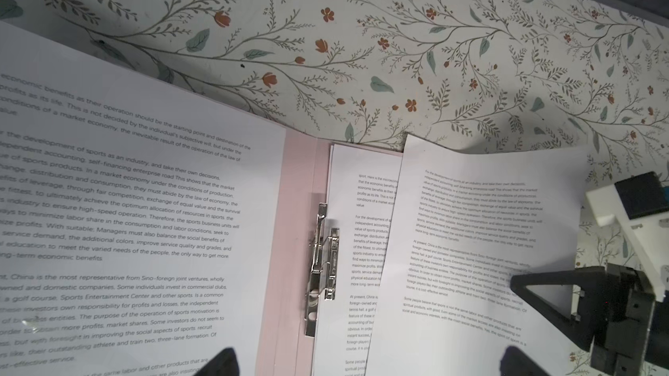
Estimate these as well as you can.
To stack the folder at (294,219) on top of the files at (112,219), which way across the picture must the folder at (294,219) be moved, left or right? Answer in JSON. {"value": "left"}
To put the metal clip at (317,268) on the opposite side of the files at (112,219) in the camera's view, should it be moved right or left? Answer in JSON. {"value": "left"}
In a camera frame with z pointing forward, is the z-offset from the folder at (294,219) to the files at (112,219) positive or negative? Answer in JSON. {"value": "negative"}
